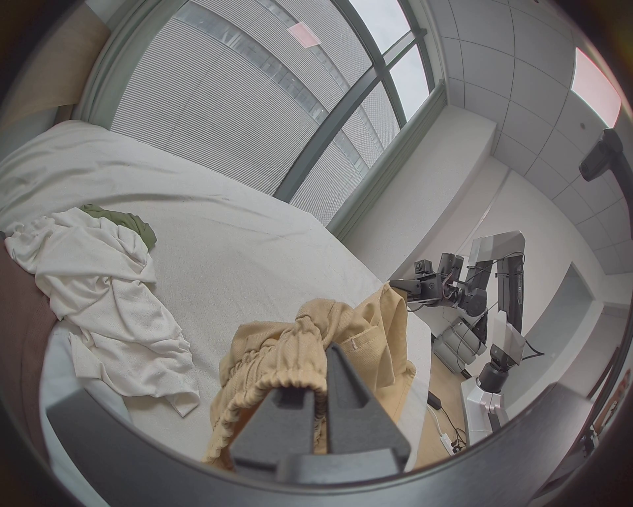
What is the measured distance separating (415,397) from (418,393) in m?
0.036

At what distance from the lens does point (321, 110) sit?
116.6cm

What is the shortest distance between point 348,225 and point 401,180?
916 millimetres

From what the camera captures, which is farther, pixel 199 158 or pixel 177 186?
pixel 199 158

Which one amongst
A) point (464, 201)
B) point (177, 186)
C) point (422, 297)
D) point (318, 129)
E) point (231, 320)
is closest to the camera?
point (231, 320)

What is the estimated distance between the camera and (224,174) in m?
1.063

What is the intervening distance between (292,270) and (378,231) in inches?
70.47

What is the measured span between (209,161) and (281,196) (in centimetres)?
65.3

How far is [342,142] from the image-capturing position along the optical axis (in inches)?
54.65

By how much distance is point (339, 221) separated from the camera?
192.4cm

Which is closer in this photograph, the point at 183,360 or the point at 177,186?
the point at 183,360

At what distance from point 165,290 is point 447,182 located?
2.493m

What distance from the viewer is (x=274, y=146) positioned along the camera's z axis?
1169 mm

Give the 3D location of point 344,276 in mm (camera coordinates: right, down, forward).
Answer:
(132, 103, 772)

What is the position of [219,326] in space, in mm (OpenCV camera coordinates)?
(-152, 113, 234)

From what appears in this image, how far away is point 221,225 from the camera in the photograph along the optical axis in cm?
46.1

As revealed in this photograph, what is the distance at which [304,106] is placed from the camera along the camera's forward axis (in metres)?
1.071

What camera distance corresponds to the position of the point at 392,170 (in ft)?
6.138

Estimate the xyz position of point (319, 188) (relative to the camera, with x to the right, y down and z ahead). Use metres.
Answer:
(0.040, -0.637, 1.613)

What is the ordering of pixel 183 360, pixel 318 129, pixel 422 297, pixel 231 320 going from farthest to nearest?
pixel 318 129 > pixel 422 297 > pixel 231 320 > pixel 183 360

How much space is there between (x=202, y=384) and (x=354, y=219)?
2088 millimetres

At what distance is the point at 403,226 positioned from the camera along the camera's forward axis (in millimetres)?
1912
